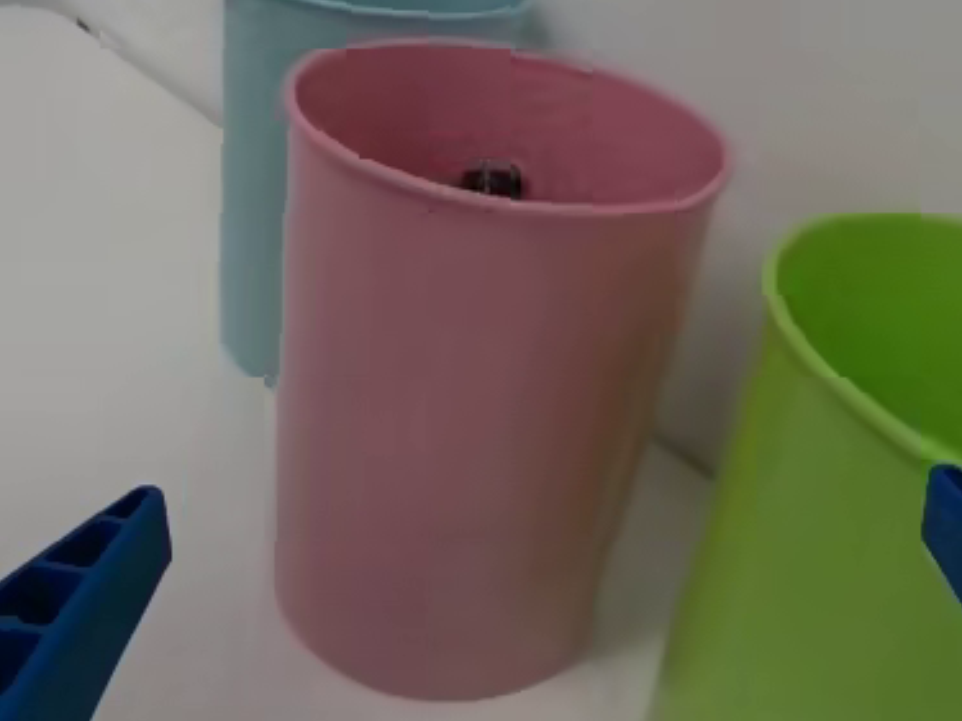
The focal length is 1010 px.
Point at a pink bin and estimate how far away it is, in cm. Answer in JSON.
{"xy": [463, 419], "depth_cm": 33.8}
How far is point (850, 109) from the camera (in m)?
0.46
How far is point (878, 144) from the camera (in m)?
0.45
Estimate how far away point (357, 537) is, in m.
0.37
